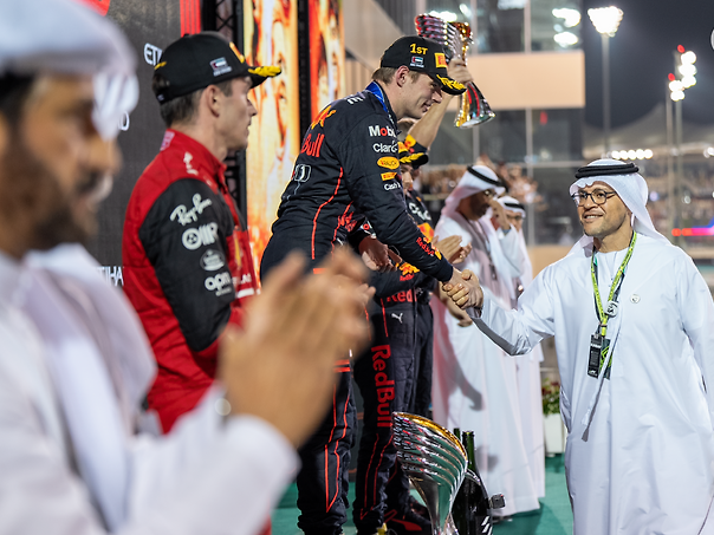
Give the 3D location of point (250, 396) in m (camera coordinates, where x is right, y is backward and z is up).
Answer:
(-0.11, -0.81, -0.13)

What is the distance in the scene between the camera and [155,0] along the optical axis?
3656 millimetres

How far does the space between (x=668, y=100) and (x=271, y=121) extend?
715 cm

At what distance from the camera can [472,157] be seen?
674 inches

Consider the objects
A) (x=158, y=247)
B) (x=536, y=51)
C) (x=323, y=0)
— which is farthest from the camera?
(x=536, y=51)

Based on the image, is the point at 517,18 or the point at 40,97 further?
the point at 517,18

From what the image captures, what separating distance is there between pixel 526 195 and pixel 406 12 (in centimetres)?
520

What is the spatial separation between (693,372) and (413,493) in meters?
2.63

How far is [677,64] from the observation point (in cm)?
1033

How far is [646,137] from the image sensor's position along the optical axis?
1193 cm

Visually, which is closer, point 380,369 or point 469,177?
point 380,369

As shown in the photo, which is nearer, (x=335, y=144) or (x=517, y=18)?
(x=335, y=144)

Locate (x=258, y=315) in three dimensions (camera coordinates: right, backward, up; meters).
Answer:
(-0.10, -0.82, -0.05)

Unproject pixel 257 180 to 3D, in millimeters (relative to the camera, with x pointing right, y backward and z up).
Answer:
(-655, -5416, 574)

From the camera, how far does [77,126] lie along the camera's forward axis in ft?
2.80

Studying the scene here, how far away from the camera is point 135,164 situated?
3388mm

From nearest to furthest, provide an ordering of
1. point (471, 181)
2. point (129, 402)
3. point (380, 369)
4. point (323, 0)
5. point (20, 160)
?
point (20, 160)
point (129, 402)
point (380, 369)
point (471, 181)
point (323, 0)

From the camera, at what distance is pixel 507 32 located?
17.2 metres

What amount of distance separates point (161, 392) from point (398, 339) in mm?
1844

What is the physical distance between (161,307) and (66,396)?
103cm

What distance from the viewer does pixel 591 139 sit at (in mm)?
12411

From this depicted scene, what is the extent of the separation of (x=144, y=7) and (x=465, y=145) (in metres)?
13.9

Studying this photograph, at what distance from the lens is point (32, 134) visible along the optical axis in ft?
2.64
